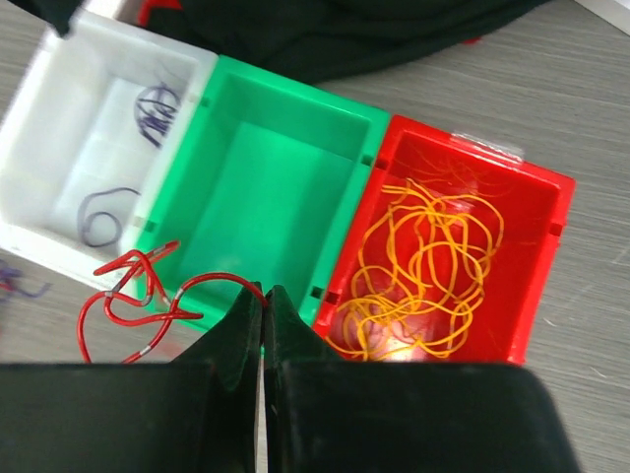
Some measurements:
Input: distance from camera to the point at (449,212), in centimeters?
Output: 33.7
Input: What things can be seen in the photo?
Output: white, green and red bins, purple, yellow and red strands, dark cloth, black gripper
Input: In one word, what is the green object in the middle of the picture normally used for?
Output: storage
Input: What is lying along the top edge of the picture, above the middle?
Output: dark cloth
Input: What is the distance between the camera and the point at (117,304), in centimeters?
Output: 32.8
